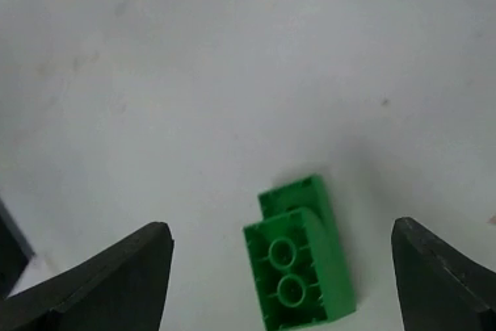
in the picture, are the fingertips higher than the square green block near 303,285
Yes.

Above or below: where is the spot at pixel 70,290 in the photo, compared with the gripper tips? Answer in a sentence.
The spot at pixel 70,290 appears below the gripper tips in the photo.

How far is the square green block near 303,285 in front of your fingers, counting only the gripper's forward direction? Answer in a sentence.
The approach-axis offset between the TCP and the square green block near 303,285 is 17 millimetres.

